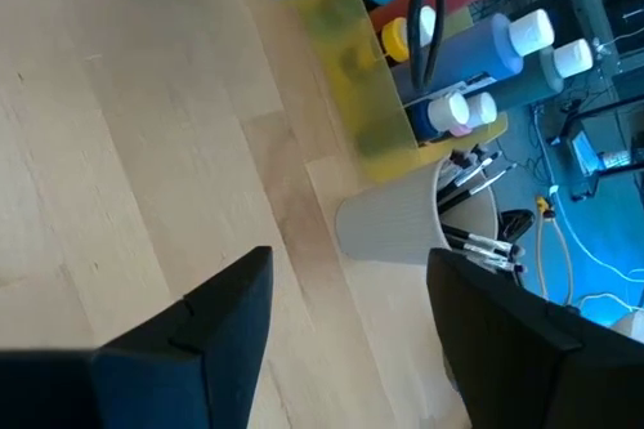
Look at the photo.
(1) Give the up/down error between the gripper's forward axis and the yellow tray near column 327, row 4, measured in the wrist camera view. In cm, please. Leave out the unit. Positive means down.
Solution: -8.2
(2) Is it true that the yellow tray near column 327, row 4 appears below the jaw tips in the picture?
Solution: no
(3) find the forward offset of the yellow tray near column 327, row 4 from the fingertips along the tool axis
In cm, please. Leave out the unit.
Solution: 29.0
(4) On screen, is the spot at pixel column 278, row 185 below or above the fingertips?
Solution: above
